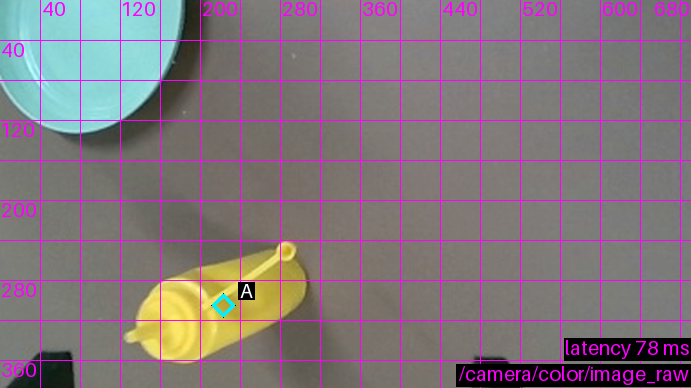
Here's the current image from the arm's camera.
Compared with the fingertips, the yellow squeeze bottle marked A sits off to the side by 4.2 cm left.
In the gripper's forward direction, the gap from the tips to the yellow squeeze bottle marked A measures 20.5 cm.
